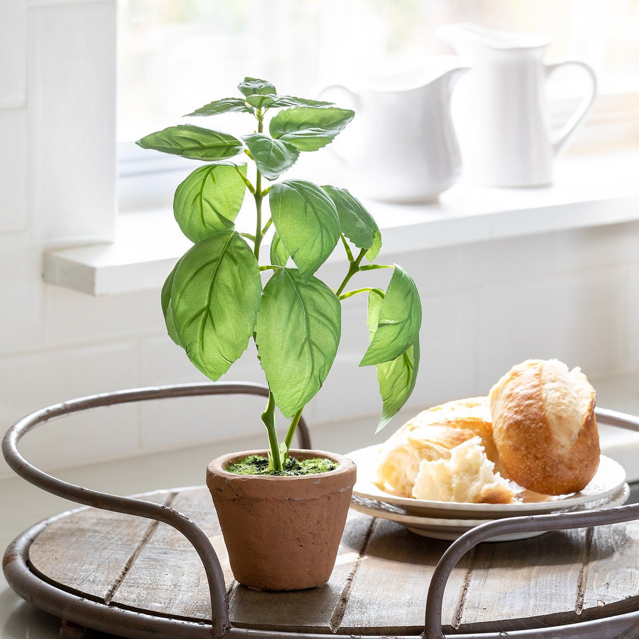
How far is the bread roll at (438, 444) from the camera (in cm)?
190.4
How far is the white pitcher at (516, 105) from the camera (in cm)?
255.1
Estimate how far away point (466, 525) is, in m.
1.876
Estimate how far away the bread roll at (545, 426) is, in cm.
187.5
